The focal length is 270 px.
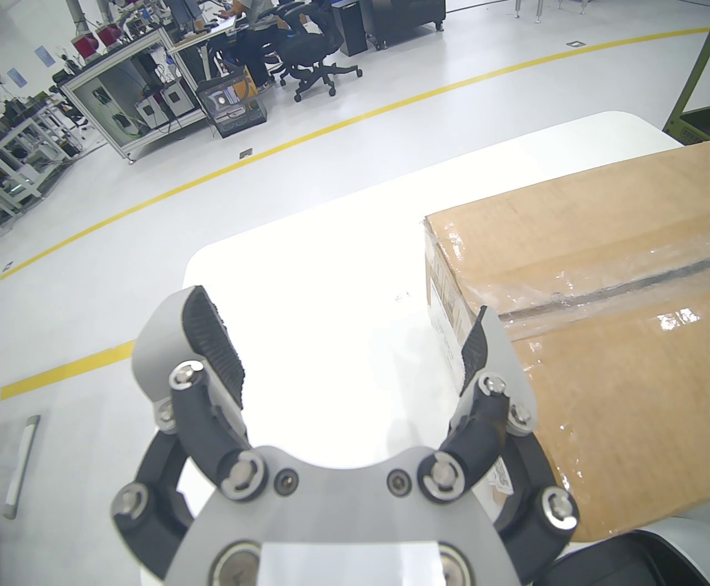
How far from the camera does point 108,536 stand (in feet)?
2.777

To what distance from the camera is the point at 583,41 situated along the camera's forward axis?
1.976 m

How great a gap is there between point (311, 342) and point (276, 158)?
197.9cm

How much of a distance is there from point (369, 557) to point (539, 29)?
388.6cm

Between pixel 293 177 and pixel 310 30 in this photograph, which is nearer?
pixel 293 177

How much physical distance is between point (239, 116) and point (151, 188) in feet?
3.316

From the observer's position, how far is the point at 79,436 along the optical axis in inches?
43.06

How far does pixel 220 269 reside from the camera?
0.534 m

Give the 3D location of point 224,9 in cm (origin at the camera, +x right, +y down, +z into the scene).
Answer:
(-120.8, -285.6, 239.8)

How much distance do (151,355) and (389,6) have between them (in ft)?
12.573

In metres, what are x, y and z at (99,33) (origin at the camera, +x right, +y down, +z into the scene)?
(-2.502, -2.662, 2.296)

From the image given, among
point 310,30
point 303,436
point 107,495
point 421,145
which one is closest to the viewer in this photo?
point 303,436

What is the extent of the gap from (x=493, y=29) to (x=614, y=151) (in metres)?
3.312

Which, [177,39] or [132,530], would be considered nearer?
[132,530]

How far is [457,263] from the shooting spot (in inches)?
7.90

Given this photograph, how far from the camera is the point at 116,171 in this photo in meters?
2.700

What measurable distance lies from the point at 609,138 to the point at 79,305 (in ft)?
8.296

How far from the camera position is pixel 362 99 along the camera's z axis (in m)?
2.166

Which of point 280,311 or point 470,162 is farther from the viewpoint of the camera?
point 470,162

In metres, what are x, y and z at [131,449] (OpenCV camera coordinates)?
(-0.865, 0.622, 1.010)

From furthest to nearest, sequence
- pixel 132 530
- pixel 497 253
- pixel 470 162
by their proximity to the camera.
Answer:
pixel 470 162 → pixel 497 253 → pixel 132 530

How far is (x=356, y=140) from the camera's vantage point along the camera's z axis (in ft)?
6.016

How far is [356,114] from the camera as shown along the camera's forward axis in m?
2.051
